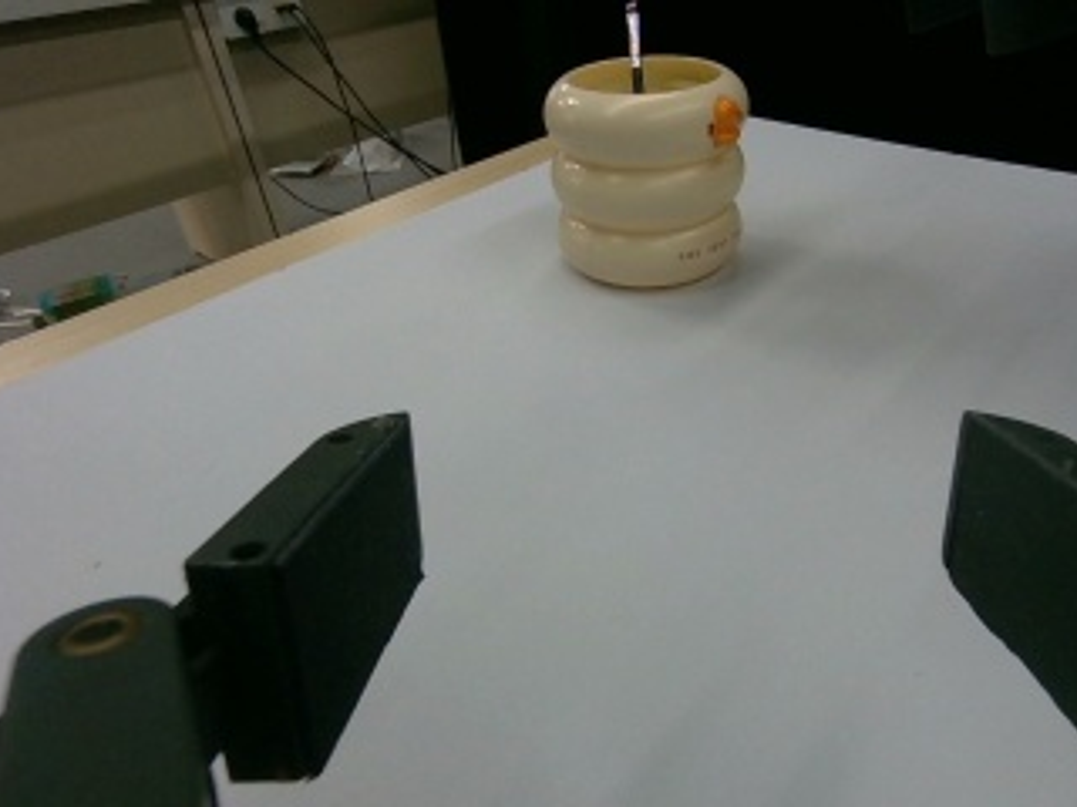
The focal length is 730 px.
Operator: How wide is the pot, for grasping purposes? A rough figure will do. Tell me briefly.
Robot: I'd put it at 10 cm.
